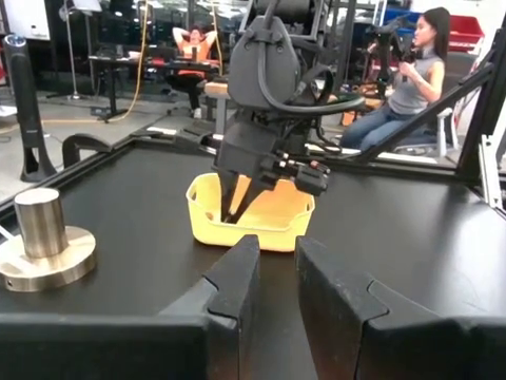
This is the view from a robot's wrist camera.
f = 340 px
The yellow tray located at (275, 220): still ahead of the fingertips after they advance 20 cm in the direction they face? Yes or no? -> Yes
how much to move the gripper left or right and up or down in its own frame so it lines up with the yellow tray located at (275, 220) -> Right 3.4 cm, down 17.0 cm
